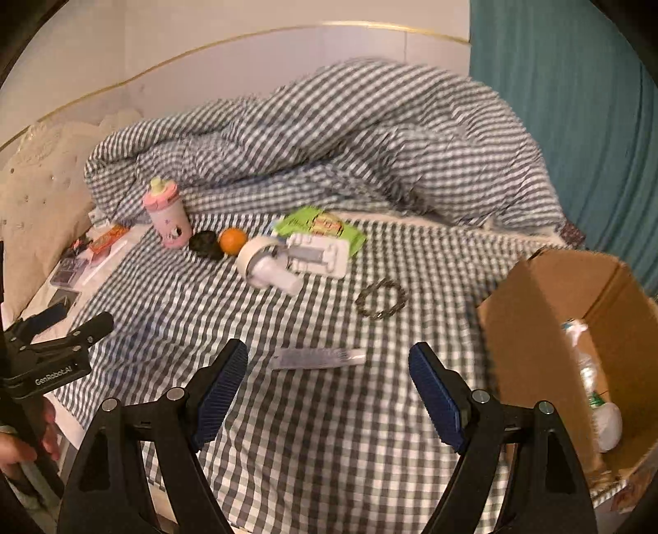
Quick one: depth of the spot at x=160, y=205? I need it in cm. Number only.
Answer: 42
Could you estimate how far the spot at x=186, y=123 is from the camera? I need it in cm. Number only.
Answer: 48
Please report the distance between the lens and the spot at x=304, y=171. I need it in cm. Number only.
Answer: 52
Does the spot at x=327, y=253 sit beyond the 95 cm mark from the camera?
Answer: No
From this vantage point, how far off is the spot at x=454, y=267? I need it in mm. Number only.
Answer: 414
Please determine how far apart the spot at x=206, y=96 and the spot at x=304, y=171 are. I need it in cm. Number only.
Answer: 118
